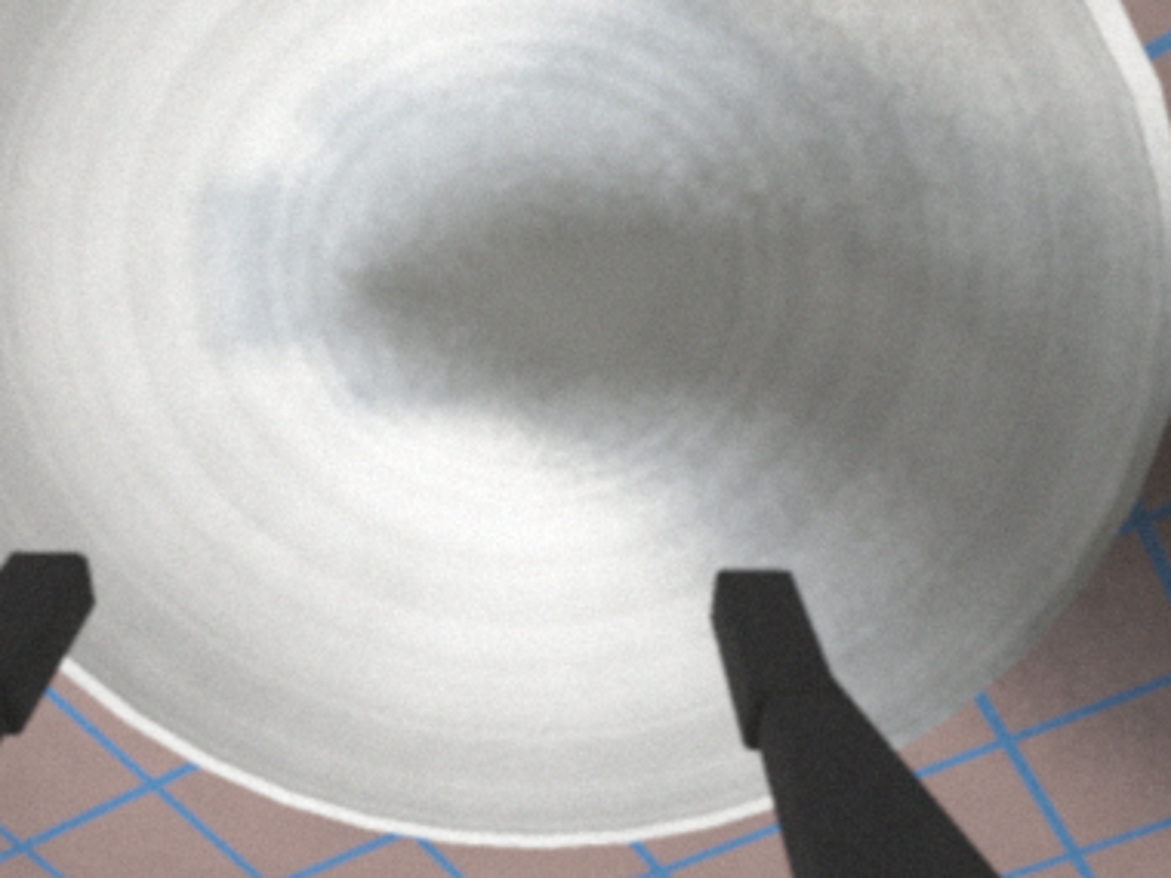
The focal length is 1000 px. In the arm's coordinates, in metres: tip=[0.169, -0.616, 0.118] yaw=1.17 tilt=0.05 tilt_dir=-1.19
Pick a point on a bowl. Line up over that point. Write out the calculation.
Bowl: at (525, 247)
Spot straight below the gripper: (465, 278)
Offset right in the image ≈ 0.011 m
Offset up in the image ≈ 0.007 m
Image right, in the arm's axes = (cos(yaw), sin(yaw)) = (cos(1.17), sin(1.17)) = (0.390, 0.921)
Image up, in the arm's axes = (-sin(yaw), cos(yaw)) = (-0.921, 0.390)
Move = offset right × image right + offset up × image up = 0.011 × (0.390, 0.921) + 0.007 × (-0.921, 0.390) = (-0.002, 0.013) m
New position = tip + move = (0.169, -0.616) + (-0.002, 0.013) = (0.167, -0.603) m
Length of the move = √((-0.002)² + 0.013²) = 0.013 m
Lined up already (within 0.02 m)? 0.013 < 0.02, so yes
